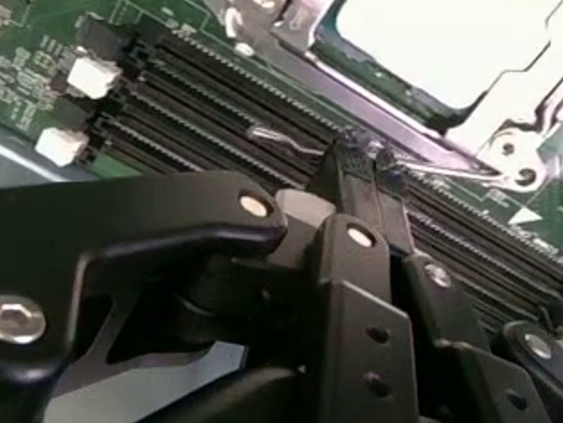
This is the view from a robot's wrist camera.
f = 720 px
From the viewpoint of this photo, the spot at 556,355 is 118 mm away.
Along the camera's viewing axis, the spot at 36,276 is 78 mm out.
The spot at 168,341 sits 107 mm from the camera.
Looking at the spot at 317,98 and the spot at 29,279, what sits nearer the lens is the spot at 29,279.
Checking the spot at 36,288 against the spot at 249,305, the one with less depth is the spot at 36,288.
